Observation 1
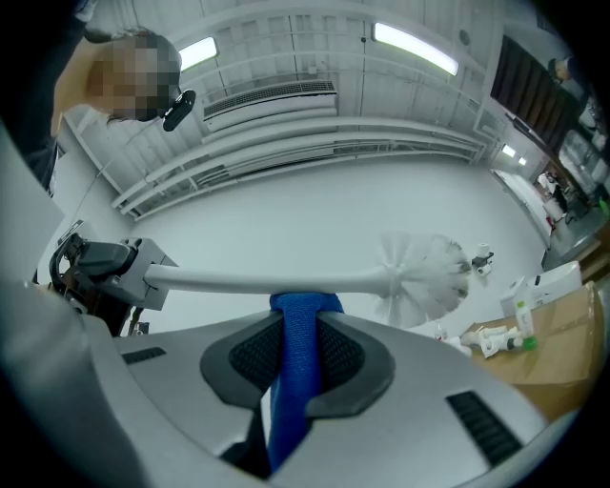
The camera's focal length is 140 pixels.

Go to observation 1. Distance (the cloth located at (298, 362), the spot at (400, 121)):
6.8 feet
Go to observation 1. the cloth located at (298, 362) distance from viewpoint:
0.3 feet
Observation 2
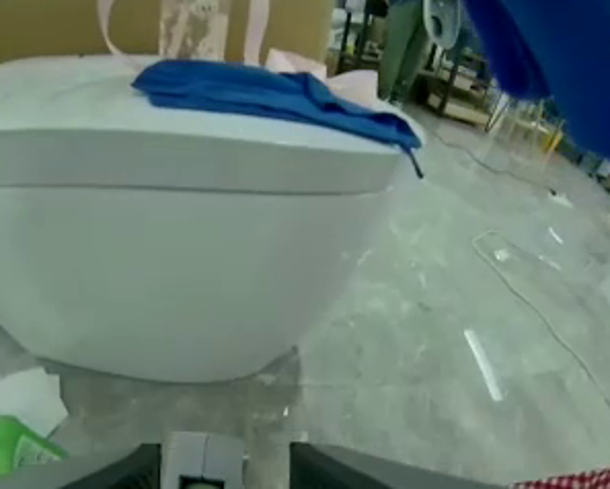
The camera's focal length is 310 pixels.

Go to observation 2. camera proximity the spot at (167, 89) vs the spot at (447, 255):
the spot at (167, 89)
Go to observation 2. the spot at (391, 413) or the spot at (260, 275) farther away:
the spot at (391, 413)
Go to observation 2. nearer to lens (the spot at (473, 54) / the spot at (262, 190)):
the spot at (262, 190)
